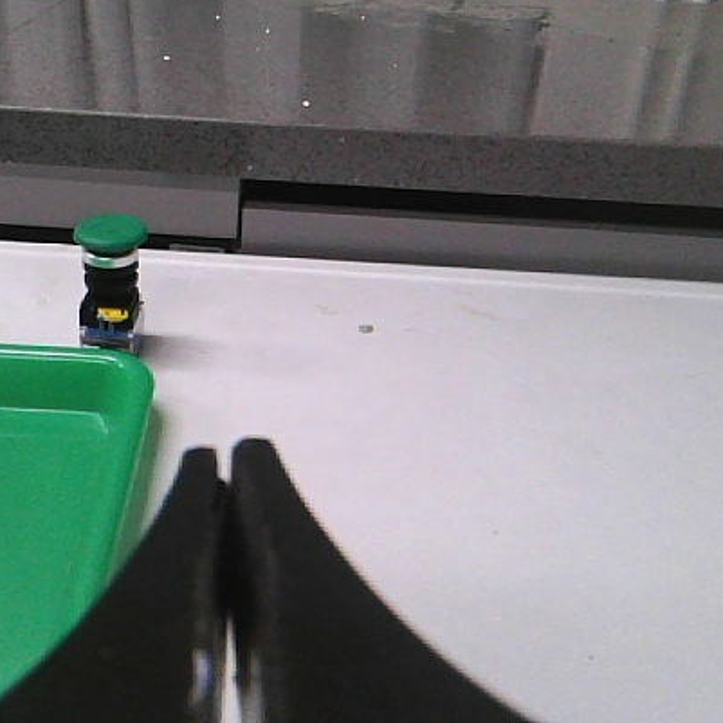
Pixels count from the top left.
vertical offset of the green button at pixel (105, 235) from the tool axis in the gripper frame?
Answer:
down 73 mm
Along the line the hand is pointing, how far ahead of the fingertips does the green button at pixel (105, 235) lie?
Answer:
338 mm
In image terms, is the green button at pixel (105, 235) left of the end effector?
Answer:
yes
